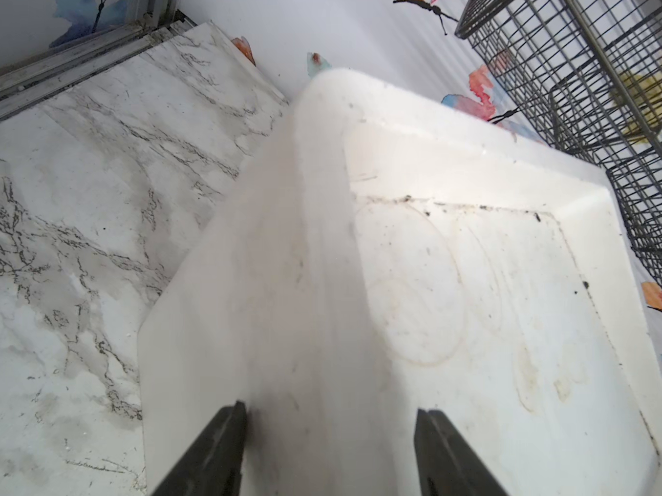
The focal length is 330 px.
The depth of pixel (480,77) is 37.6 cm.
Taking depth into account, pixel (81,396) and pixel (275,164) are 25.9 cm apart.
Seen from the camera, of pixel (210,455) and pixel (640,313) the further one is pixel (640,313).
